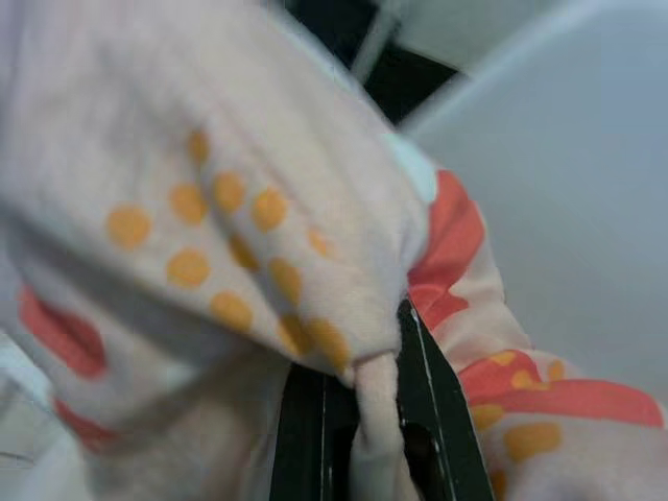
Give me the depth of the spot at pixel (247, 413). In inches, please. 3.6 in
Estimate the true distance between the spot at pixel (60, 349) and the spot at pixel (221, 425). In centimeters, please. 4.0 cm
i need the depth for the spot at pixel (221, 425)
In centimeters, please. 9.4 cm
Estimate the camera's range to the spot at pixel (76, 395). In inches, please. 3.9 in
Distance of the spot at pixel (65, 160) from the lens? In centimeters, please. 7.6 cm
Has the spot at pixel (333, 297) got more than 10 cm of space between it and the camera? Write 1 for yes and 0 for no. 0
